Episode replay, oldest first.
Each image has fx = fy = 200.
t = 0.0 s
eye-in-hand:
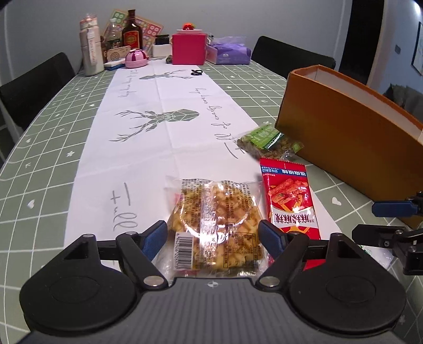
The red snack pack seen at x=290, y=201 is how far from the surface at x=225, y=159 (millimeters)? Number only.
103
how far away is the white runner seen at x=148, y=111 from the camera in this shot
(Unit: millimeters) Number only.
350
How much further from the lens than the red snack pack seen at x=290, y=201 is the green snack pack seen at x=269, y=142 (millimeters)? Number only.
57
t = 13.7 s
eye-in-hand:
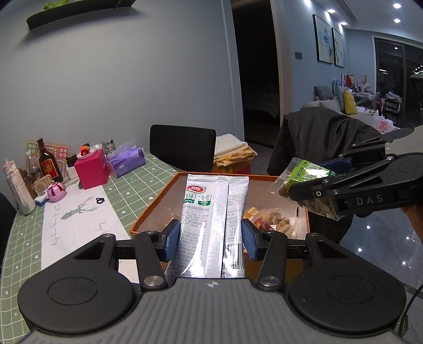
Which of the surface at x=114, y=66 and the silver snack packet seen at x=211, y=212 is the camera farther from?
surface at x=114, y=66
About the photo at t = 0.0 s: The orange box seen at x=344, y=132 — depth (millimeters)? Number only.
211
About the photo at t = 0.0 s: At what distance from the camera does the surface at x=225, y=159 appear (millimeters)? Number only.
260
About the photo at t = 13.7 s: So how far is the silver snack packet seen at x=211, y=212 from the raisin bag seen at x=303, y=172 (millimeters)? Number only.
107
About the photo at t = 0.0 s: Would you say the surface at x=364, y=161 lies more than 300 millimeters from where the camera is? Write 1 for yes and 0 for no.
0
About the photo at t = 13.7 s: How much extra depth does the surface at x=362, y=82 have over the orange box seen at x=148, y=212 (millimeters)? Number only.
2947
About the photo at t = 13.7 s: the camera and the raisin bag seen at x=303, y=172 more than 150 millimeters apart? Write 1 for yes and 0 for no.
1
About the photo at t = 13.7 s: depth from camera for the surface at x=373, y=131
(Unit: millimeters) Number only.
534
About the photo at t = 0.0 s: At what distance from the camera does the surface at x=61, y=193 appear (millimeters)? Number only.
198
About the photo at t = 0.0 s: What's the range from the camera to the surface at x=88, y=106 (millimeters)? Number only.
377
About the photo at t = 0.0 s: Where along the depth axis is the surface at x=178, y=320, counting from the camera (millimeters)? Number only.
42
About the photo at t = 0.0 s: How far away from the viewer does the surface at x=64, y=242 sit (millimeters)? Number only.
153
